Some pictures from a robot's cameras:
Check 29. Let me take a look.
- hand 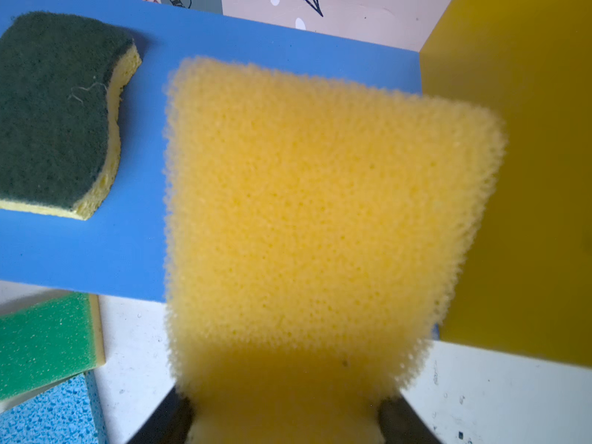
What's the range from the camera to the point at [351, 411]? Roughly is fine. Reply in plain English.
The camera is 7 cm from the point at [351, 411].
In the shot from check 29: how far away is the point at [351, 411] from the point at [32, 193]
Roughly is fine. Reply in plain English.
Roughly 16 cm.
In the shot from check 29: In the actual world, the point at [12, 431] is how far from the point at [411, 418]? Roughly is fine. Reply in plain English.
That's roughly 32 cm.
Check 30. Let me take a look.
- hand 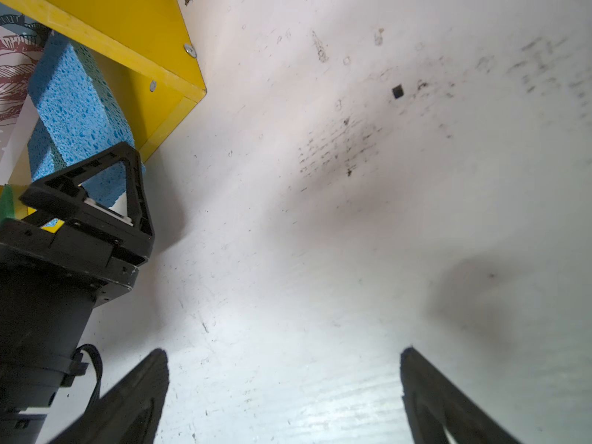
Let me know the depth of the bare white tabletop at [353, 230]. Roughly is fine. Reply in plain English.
Roughly 13 cm from the viewpoint.
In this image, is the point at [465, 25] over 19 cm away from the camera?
No.
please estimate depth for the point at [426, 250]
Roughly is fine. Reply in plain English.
Somewhere near 12 cm.
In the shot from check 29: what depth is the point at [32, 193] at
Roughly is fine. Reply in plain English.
Roughly 11 cm.
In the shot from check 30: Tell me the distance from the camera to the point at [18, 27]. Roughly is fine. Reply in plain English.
Depth: 38 cm.
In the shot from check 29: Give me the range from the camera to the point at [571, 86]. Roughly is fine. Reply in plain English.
Looks like 9 cm.
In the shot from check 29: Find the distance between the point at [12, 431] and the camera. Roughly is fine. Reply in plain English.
Roughly 20 cm.
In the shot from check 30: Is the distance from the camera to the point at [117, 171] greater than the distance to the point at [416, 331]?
Yes.
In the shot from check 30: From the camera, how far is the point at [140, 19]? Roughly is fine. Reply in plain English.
Depth: 16 cm.
